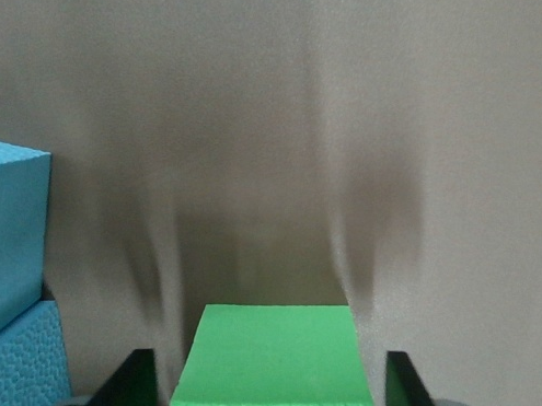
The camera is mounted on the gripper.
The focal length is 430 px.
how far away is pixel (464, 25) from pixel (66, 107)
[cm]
14.7 centimetres
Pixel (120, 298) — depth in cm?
17.6 centimetres
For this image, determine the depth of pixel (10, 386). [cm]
14.8 centimetres
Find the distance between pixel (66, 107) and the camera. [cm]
16.0 centimetres
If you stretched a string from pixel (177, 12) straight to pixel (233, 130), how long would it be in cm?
4.5 centimetres
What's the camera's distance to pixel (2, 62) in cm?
15.8 centimetres
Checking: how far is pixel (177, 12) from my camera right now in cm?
15.2 centimetres
